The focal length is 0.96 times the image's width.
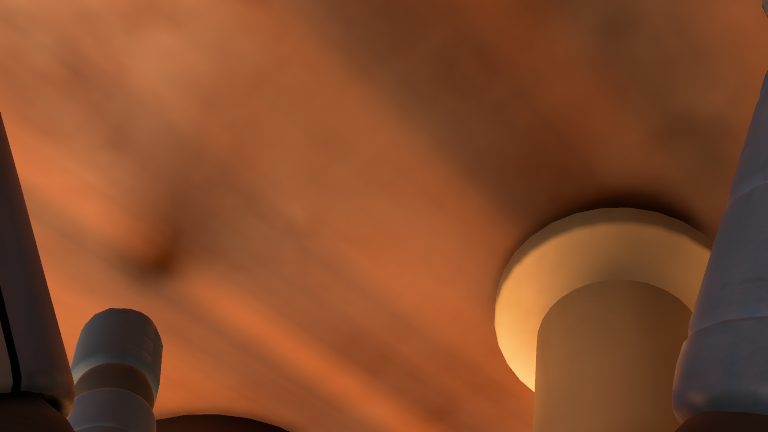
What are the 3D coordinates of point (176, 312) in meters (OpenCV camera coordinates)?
(-0.063, 0.029, 0.223)

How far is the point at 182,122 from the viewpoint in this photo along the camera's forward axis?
180 millimetres

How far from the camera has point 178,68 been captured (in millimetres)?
170

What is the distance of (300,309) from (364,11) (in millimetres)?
97

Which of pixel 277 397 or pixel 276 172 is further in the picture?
pixel 277 397

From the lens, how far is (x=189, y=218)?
19.9 centimetres

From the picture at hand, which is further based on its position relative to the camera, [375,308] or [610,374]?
[375,308]

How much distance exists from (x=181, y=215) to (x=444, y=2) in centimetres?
9.1

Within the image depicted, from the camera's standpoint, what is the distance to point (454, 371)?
240mm

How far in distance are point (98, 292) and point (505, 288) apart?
119 millimetres

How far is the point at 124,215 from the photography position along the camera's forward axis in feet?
0.65

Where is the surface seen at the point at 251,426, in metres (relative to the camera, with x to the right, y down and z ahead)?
(-0.046, 0.073, 0.255)

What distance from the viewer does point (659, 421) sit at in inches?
5.55

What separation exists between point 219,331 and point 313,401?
0.04 metres

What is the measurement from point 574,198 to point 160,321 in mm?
128

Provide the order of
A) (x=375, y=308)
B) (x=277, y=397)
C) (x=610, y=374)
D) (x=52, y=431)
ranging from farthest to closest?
(x=277, y=397)
(x=375, y=308)
(x=610, y=374)
(x=52, y=431)

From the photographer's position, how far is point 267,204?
196mm

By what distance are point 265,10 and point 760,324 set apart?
0.13 metres

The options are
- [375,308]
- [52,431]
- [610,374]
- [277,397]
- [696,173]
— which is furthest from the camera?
[277,397]

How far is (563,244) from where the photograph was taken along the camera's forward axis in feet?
0.62

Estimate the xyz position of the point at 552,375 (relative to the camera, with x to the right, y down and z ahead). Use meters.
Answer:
(0.038, 0.036, 0.168)

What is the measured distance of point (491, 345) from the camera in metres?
0.23

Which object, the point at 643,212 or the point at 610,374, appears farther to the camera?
the point at 643,212
